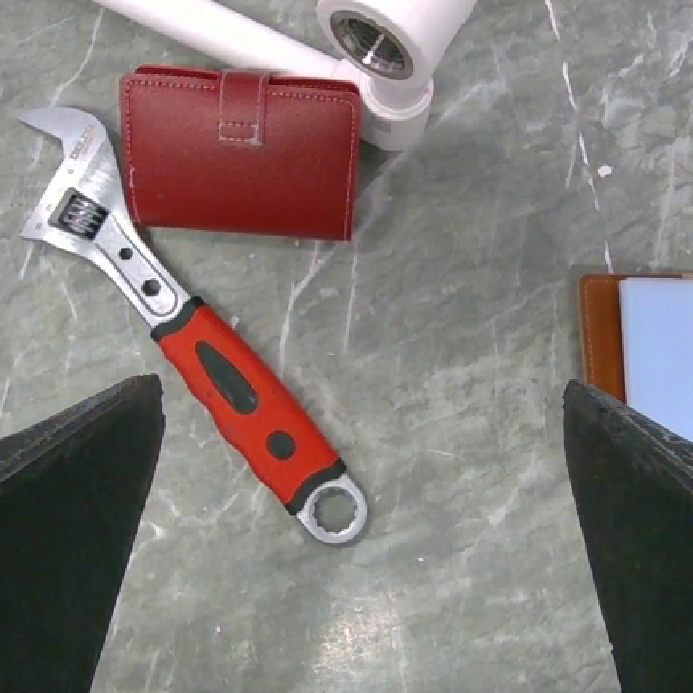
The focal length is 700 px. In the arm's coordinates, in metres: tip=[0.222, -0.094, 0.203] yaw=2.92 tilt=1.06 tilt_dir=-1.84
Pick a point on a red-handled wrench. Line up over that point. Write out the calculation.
Red-handled wrench: at (81, 222)
Where the gripper would land: (341, 412)
Gap right in the picture ≈ -0.126 m
Gap up in the picture ≈ 0.087 m
Picture right, in the arm's axes = (cos(yaw), sin(yaw)) = (cos(2.92), sin(2.92)) = (-0.976, 0.220)
Picture up, in the arm's axes = (-sin(yaw), cos(yaw)) = (-0.220, -0.976)
Move = gap right × picture right + gap up × picture up = -0.126 × (-0.976, 0.220) + 0.087 × (-0.220, -0.976) = (0.104, -0.113) m
Goal = tip + move = (0.222, -0.094) + (0.104, -0.113) = (0.326, -0.207) m
Distance to move = √(0.104² + (-0.113)²) = 0.154 m
Already lined up (within 0.02 m)? 0.154 ≥ 0.02, so no
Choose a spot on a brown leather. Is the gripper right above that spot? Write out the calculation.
Brown leather: at (602, 323)
Where the gripper would land: (341, 412)
Gap right in the picture ≈ 0.122 m
Gap up in the picture ≈ 0.042 m
Picture right, in the arm's axes = (cos(yaw), sin(yaw)) = (cos(2.92), sin(2.92)) = (-0.976, 0.220)
Picture up, in the arm's axes = (-sin(yaw), cos(yaw)) = (-0.220, -0.976)
Move = gap right × picture right + gap up × picture up = 0.122 × (-0.976, 0.220) + 0.042 × (-0.220, -0.976) = (-0.128, -0.014) m
Goal = tip + move = (0.222, -0.094) + (-0.128, -0.014) = (0.094, -0.108) m
Distance to move = √((-0.128)² + (-0.014)²) = 0.129 m
Lined up (within 0.02 m)? 0.129 ≥ 0.02, so no
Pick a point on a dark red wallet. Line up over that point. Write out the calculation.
Dark red wallet: at (237, 137)
Where the gripper would land: (341, 412)
Gap right in the picture ≈ -0.049 m
Gap up in the picture ≈ 0.117 m
Picture right, in the arm's axes = (cos(yaw), sin(yaw)) = (cos(2.92), sin(2.92)) = (-0.976, 0.220)
Picture up, in the arm's axes = (-sin(yaw), cos(yaw)) = (-0.220, -0.976)
Move = gap right × picture right + gap up × picture up = -0.049 × (-0.976, 0.220) + 0.117 × (-0.220, -0.976) = (0.022, -0.125) m
Goal = tip + move = (0.222, -0.094) + (0.022, -0.125) = (0.244, -0.219) m
Distance to move = √(0.022² + (-0.125)²) = 0.127 m
Already lined up (within 0.02 m)? 0.127 ≥ 0.02, so no
